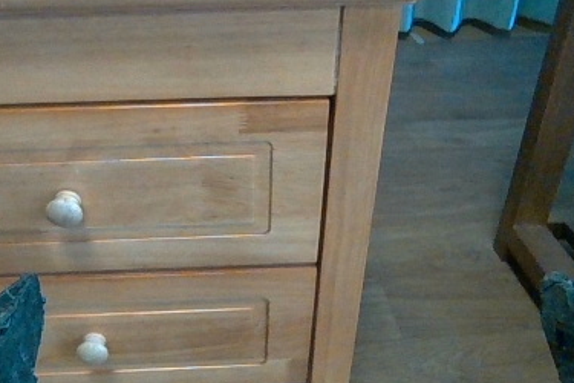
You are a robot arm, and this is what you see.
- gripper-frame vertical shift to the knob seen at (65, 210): down by 6.8 inches
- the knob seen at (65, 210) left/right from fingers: left by 4.8 inches
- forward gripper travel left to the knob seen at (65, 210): 10.4 inches
